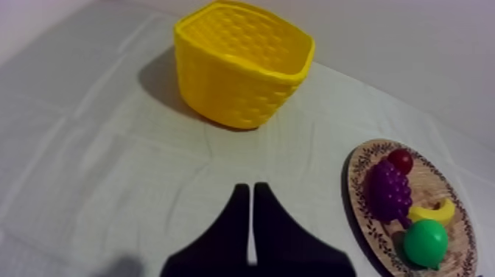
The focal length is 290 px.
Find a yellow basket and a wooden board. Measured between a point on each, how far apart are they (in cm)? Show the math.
Yellow basket: pixel (244, 53), depth ≈ 54.2 cm
Wooden board: pixel (432, 188), depth ≈ 46.9 cm
Difference across the image ≈ 45.4 cm
Depth difference = 54.2 − 46.9 = 7.3 cm
Distance = √(difference across the image² + depth difference²) = √(45.4² + 7.3²) = 46.0 cm
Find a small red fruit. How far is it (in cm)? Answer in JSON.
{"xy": [399, 158], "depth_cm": 44.4}
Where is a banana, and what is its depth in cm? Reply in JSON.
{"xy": [442, 214], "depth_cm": 37.5}
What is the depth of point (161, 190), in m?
0.30
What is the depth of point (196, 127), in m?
0.39
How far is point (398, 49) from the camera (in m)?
0.63
